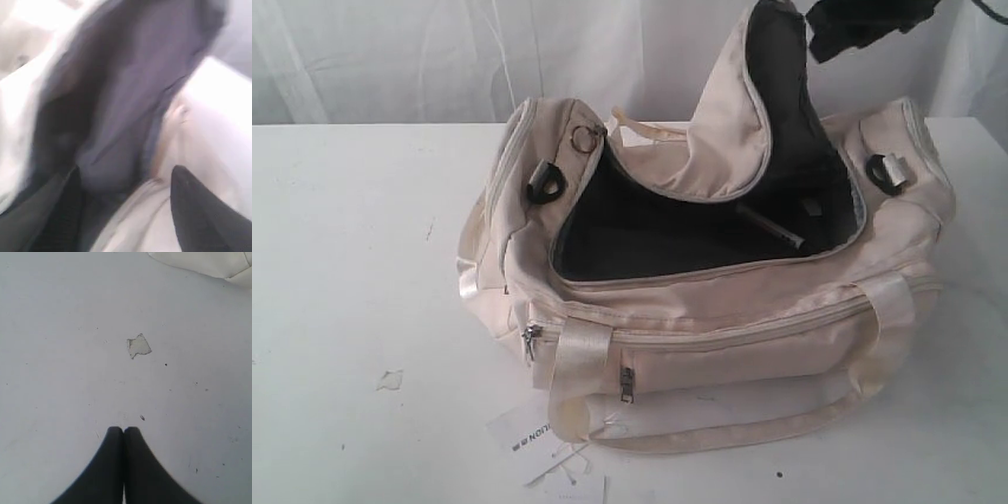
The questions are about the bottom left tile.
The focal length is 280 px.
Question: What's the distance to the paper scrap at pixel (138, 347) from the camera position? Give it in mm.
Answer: Roughly 260 mm from the viewpoint.

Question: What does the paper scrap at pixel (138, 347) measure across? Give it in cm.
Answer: I'd say 2.0 cm.

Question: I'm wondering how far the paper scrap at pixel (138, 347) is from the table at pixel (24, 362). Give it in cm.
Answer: About 10.5 cm, straight-line.

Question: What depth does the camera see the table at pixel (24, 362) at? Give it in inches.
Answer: Around 10.0 in.

